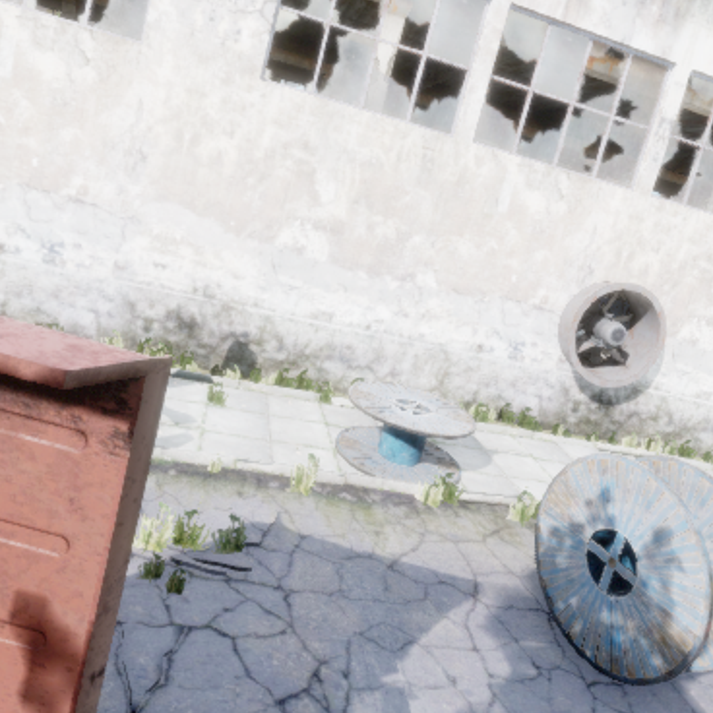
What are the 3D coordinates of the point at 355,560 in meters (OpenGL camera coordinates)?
(0.01, -2.23, -7.21)

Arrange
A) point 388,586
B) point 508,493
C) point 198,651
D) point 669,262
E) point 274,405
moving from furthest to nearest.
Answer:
point 669,262
point 274,405
point 508,493
point 388,586
point 198,651

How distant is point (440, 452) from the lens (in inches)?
422

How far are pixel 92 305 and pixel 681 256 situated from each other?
11.9m

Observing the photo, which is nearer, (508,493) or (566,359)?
(508,493)

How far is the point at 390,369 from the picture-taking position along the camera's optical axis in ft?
41.2

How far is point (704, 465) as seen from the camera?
1367cm

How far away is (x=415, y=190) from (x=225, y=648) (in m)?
8.49

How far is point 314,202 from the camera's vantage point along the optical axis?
11.3 m

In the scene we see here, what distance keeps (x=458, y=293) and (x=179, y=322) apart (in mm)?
5389

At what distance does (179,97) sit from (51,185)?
2616 millimetres

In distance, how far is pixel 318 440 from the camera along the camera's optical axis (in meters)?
10.1

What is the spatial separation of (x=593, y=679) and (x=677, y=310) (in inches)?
370

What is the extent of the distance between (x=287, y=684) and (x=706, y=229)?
40.1 ft

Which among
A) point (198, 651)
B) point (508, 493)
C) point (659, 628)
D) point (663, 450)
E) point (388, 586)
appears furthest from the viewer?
point (663, 450)

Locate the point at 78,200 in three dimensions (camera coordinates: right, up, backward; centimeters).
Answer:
(-476, 273, -1064)

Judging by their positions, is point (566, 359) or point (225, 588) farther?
point (566, 359)

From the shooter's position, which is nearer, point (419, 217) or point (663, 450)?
point (419, 217)

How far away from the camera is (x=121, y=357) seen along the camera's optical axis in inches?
91.3

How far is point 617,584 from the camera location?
6.59 m

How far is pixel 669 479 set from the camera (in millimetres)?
6706

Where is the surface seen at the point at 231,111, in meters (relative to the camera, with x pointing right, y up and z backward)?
(-2.18, 4.34, -10.58)

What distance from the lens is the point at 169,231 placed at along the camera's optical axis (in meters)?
11.0
